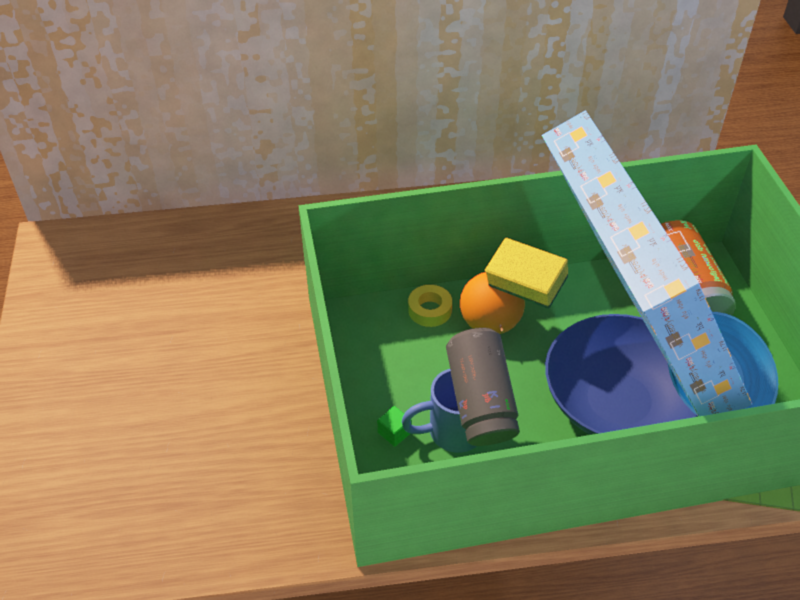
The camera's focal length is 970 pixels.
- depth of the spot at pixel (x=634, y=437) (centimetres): 95.7
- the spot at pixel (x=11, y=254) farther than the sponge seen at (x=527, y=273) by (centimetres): 140.8
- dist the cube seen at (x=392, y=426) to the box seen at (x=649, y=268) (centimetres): 37.5
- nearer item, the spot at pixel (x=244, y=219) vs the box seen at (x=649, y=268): box seen at (x=649, y=268)
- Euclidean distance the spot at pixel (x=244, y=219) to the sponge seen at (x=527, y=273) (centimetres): 46.4
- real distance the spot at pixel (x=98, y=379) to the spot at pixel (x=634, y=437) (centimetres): 66.6
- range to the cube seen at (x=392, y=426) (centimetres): 112.8
